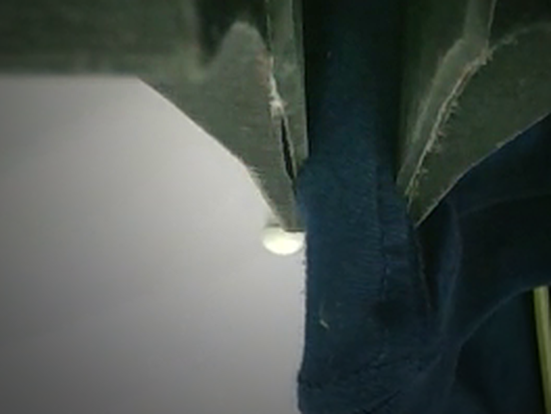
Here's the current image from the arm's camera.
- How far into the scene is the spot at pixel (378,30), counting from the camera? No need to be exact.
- 11 cm or so.
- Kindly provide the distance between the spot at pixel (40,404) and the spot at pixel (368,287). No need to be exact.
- Straight line: 63 cm.
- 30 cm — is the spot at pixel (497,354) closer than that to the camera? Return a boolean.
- true
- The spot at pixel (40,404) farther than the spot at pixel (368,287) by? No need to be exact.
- The spot at pixel (40,404) is farther by 57 cm.
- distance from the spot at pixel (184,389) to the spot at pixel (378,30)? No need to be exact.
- Roughly 65 cm in a straight line.
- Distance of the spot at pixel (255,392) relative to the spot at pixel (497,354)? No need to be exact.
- It comes to 57 cm.
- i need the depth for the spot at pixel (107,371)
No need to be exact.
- I'd say 71 cm.
